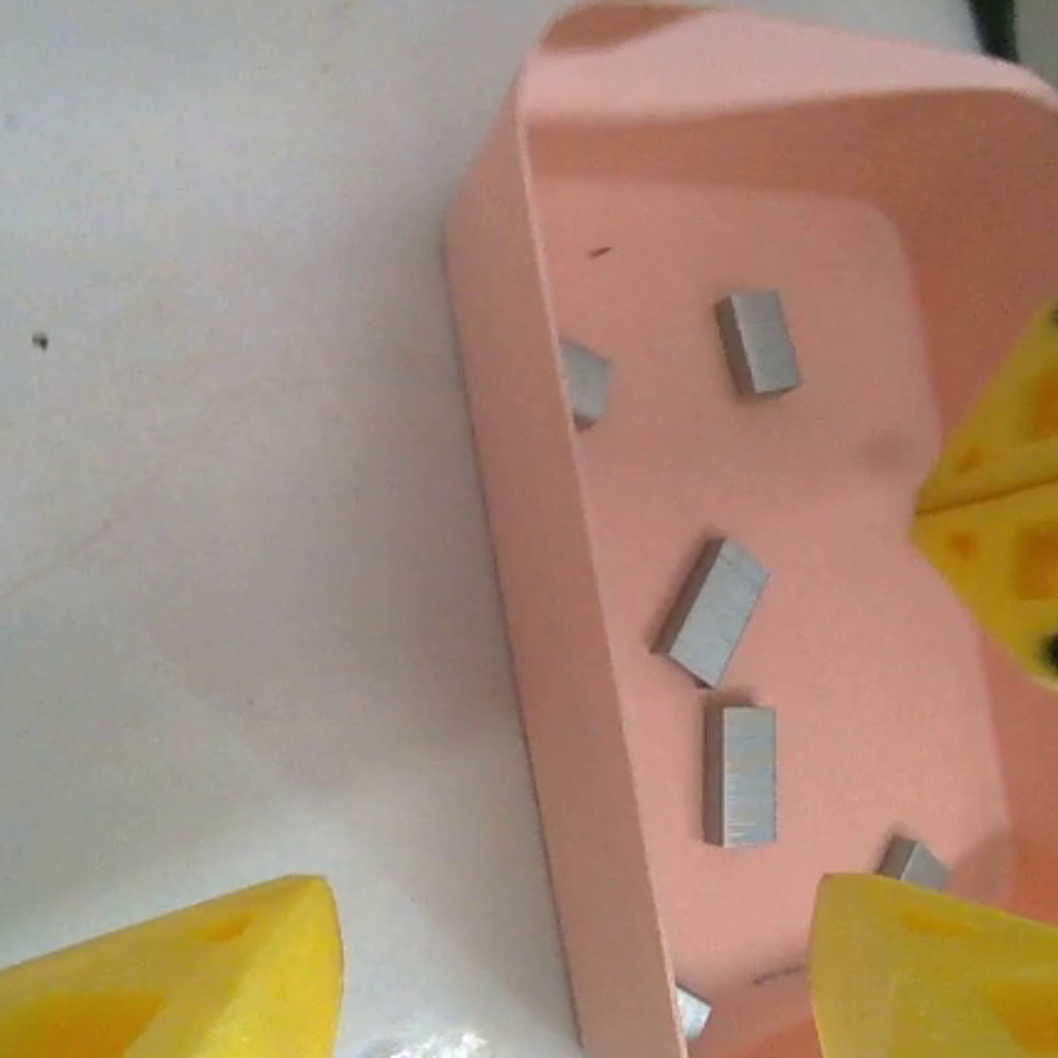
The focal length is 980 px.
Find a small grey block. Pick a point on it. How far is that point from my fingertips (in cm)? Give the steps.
Where the fingertips would meet: pixel (576, 923), depth ≈ 9.4 cm
Small grey block: pixel (752, 327), depth ≈ 19.1 cm
Forward = object depth - fingertip depth = 19.1 - 9.4 = 9.7 cm
Right of the fingertips ≈ 3.6 cm
Down from the fingertips ≈ -8.1 cm
Distance = √(forward² + right² + down²) = √(9.7² + 3.6² + (-8.1)²) = 13.1 cm
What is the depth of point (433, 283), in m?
0.17
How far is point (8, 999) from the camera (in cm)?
6.8
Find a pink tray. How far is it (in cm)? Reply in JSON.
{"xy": [683, 156], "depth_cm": 18.1}
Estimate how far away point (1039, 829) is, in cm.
21.5
